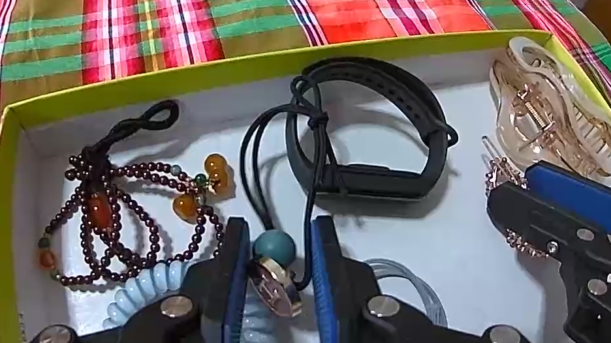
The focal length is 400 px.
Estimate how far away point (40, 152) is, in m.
0.129
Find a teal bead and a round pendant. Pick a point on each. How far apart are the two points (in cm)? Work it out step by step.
Teal bead: at (274, 243), depth ≈ 12.1 cm
Round pendant: at (274, 285), depth ≈ 11.3 cm
Difference across the image ≈ 1.1 cm
Depth difference = 12.1 − 11.3 = 0.8 cm
Distance = √(difference across the image² + depth difference²) = √(1.1² + 0.8²) = 1.4 cm
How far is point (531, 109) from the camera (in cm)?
16.4
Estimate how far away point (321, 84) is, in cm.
16.2
